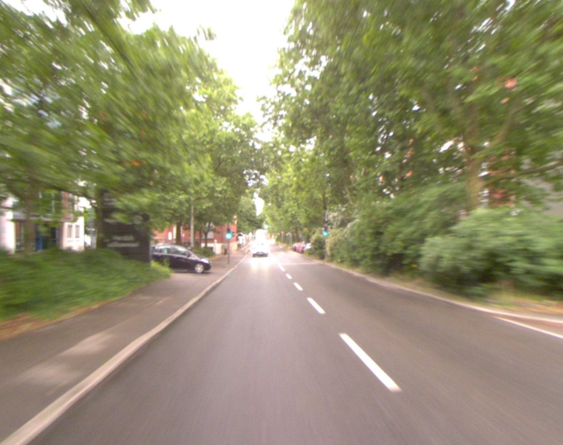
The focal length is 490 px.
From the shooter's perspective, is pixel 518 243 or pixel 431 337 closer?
pixel 431 337

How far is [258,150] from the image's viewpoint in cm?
3580

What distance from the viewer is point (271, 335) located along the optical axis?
915 cm

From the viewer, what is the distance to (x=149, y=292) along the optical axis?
1580 centimetres

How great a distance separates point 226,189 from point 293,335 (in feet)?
88.5

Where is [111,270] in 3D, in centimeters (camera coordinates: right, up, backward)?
(-524, -148, -1478)

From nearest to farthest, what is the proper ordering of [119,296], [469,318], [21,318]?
[21,318], [469,318], [119,296]

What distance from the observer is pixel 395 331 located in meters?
9.23

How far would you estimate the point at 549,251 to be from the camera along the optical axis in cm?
1044

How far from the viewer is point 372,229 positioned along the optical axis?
791 inches

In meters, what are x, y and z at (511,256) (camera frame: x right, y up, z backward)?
(5.05, -0.77, -10.98)

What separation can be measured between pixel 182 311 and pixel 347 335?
5.14 metres

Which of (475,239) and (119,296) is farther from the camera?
(119,296)

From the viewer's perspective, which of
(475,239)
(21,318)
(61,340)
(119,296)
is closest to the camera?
(61,340)

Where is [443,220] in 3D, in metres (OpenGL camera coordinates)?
(5.14, 0.04, -15.88)

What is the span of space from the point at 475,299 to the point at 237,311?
5.84 meters

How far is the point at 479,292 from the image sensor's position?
1177cm

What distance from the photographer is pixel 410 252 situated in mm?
16656

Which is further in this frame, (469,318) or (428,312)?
(428,312)

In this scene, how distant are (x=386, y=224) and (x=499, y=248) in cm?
780

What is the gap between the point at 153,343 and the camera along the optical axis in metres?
8.43

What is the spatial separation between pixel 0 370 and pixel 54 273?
18.8ft

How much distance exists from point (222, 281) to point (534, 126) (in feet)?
45.2
